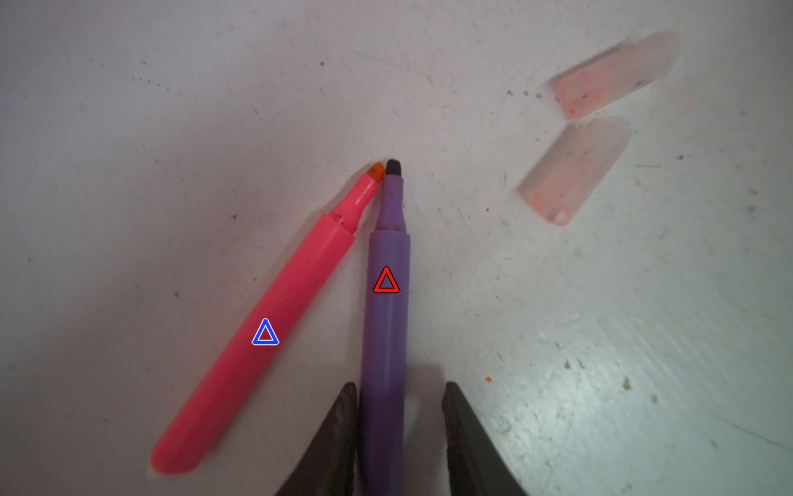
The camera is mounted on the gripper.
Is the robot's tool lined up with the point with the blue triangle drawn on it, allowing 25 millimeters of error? no
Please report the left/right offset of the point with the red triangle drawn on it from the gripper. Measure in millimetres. From here, 3 millimeters left.
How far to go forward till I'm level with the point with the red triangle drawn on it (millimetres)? The point with the red triangle drawn on it is 15 millimeters ahead.
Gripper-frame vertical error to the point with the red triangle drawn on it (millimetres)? It's 37 millimeters up.
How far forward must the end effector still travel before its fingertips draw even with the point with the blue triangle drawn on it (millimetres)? 11 millimeters forward.
